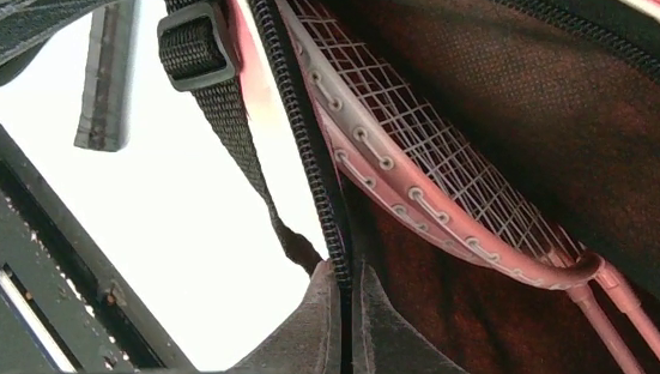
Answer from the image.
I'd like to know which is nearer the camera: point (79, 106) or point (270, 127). point (270, 127)
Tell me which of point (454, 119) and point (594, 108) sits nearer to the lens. point (594, 108)
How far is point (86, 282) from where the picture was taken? roughly 0.418m
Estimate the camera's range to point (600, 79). roughly 0.123m
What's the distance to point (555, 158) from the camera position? roughly 0.148m
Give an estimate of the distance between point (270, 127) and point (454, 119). roughly 0.061m
